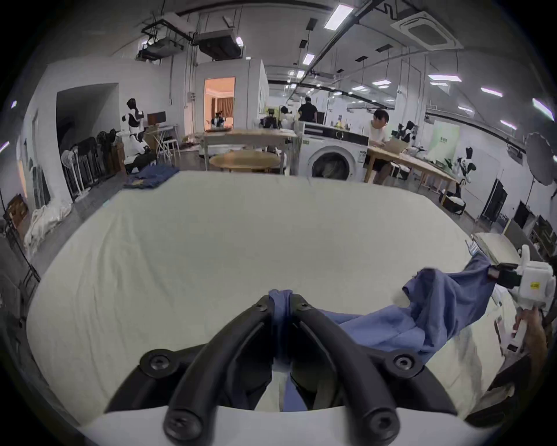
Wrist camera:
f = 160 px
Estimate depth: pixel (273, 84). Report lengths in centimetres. Around 568.6 centimetres.
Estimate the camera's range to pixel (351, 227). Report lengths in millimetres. It's roughly 507 millimetres from the lens.
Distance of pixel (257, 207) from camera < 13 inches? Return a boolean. False
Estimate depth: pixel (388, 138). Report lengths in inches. It's 69.3 inches away.
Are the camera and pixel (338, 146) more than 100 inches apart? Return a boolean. False
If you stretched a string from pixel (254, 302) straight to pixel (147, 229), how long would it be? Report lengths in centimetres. Best guess: 39.2 centimetres.
